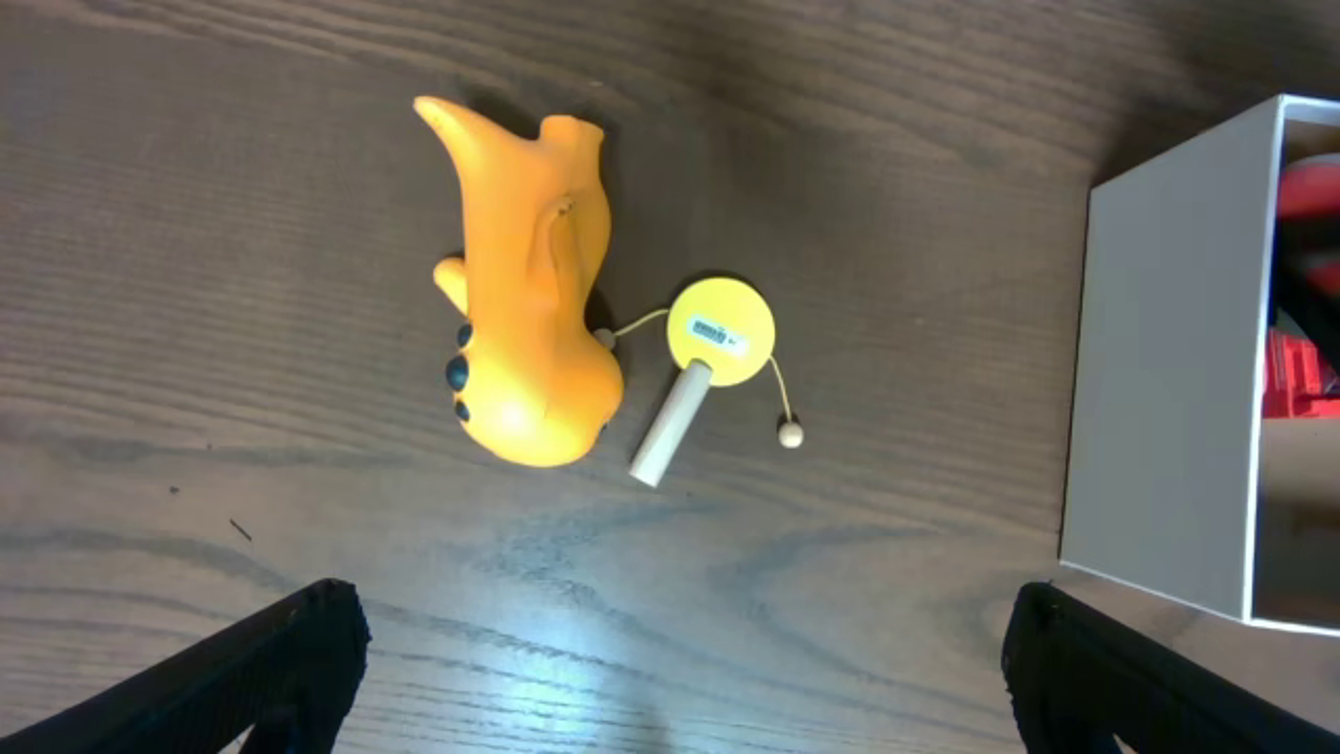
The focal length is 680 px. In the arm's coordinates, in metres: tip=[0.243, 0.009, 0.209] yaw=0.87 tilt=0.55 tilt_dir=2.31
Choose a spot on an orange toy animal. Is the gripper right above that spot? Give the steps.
Orange toy animal: pixel (532, 373)
Spot straight below the gripper: (635, 494)
Gap right in the image ~ -0.040 m
Gap up in the image ~ 0.049 m
Image right, in the arm's axes = (cos(yaw), sin(yaw)) = (cos(0.87), sin(0.87)) = (0.645, 0.764)
Image up, in the arm's axes = (-sin(yaw), cos(yaw)) = (-0.764, 0.645)
Move = gap right * image right + gap up * image up = -0.040 * (0.645, 0.764) + 0.049 * (-0.764, 0.645) = (-0.063, 0.001) m
New position = tip + move = (0.243, 0.009) + (-0.063, 0.001) = (0.180, 0.010) m
Distance to move = sqrt((-0.063)**2 + 0.001**2) = 0.063 m
Lined up (within 0.02 m)? 0.063 >= 0.02, so no
